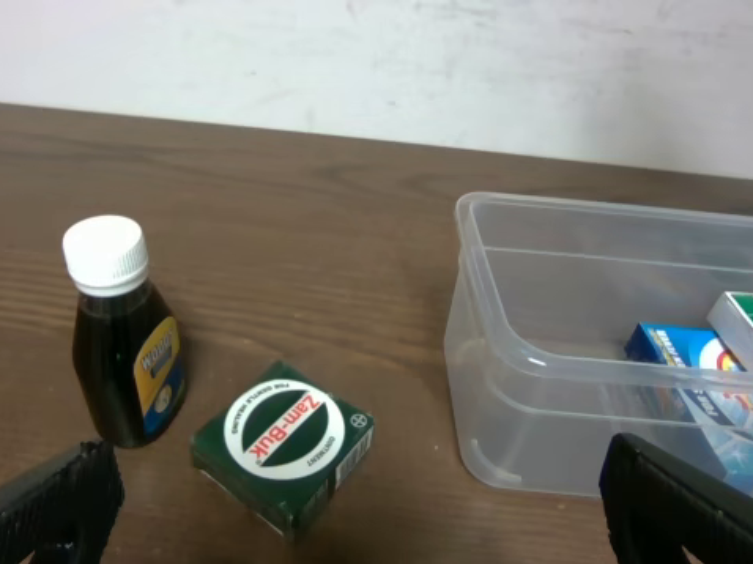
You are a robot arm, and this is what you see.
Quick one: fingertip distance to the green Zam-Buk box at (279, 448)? Roughly 144 millimeters
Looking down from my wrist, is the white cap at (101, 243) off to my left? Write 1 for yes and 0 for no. 1
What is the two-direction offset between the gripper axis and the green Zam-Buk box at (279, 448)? 31 millimeters to the left, then 95 millimeters down
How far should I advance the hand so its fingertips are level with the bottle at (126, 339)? Roughly 112 millimeters
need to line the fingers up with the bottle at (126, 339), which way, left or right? Left
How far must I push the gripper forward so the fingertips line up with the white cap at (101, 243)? Roughly 116 millimeters
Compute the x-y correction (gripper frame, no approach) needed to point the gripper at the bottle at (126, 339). 93 millimeters to the left, then 43 millimeters down
